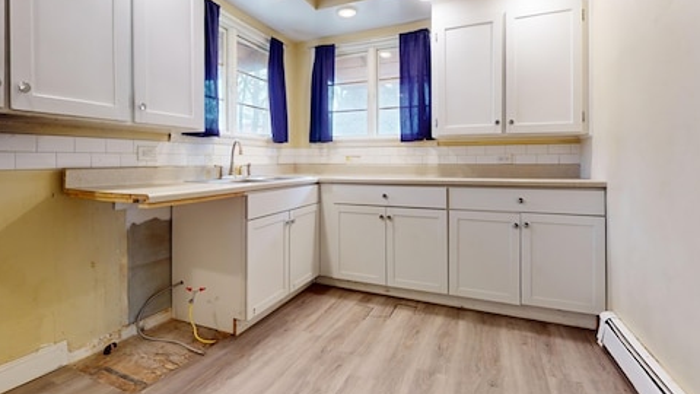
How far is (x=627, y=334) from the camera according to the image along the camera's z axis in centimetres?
194

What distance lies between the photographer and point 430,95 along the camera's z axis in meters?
3.30

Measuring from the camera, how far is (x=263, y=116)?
11.7ft

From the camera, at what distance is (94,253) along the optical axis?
81.7 inches

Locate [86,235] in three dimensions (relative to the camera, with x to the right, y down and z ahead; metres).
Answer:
(-1.45, 0.21, 2.04)

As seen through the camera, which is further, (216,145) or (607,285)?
(216,145)

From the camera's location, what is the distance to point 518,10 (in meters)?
2.80

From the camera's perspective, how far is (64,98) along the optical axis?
5.30 ft

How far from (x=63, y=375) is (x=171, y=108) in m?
1.49

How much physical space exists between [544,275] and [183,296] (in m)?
2.42

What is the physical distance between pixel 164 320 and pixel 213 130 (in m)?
1.36

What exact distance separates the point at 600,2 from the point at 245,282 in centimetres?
288

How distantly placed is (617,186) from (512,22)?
141cm

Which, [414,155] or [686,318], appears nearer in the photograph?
[686,318]

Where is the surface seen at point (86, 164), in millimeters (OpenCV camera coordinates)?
(-1426, -176, 2017)

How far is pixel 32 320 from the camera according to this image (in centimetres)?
179

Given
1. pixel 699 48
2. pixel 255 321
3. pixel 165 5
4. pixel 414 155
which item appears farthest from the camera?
pixel 414 155

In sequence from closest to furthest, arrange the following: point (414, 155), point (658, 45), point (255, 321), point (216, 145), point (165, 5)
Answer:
1. point (658, 45)
2. point (165, 5)
3. point (255, 321)
4. point (216, 145)
5. point (414, 155)

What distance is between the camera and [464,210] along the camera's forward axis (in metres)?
2.73

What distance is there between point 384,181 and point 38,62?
2127mm

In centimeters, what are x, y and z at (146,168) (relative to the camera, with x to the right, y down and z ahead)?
(-129, -18, 236)

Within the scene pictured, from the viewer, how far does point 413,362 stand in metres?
2.02

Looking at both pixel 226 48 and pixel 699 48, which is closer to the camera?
pixel 699 48
